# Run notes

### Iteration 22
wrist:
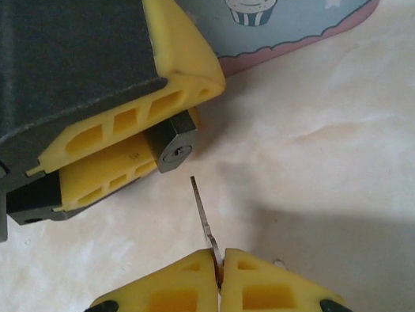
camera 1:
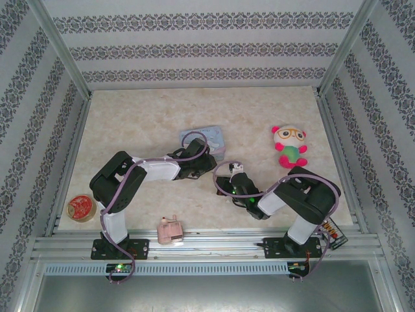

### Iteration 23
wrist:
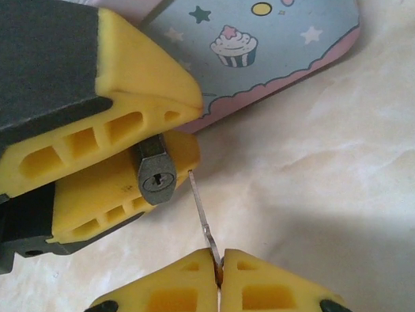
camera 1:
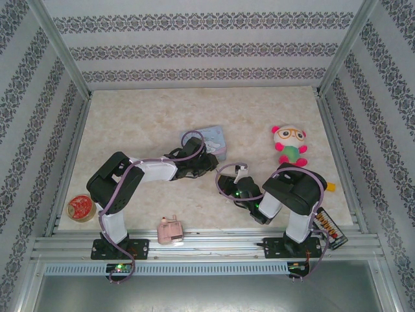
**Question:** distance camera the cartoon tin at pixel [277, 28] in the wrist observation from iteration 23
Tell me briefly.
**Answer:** 0.106 m, roughly.

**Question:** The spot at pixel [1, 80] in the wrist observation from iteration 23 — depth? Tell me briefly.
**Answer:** Depth: 0.072 m.

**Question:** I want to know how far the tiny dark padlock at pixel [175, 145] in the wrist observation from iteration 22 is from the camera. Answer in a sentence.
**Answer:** I'd estimate 0.105 m.

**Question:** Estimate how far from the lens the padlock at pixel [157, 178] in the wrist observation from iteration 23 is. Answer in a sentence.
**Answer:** The depth is 0.106 m.

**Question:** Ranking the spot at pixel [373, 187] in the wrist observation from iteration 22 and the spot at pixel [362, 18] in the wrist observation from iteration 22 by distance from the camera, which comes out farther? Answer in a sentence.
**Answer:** The spot at pixel [362, 18] in the wrist observation from iteration 22 is further.

